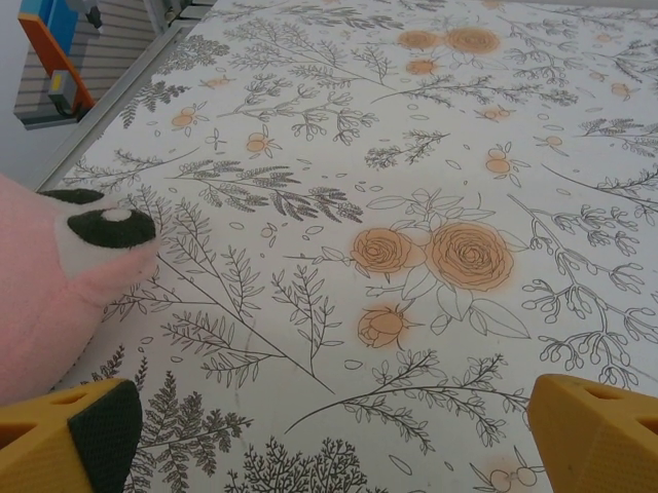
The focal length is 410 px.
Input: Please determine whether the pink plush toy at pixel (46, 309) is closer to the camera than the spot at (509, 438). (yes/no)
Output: Yes.
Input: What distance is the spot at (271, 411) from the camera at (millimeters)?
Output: 152
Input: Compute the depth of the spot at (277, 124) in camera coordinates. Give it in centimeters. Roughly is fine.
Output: 25
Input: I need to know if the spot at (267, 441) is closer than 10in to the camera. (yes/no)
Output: Yes.
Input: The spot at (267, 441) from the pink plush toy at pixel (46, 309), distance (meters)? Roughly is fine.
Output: 0.09
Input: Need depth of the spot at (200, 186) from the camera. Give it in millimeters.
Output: 225
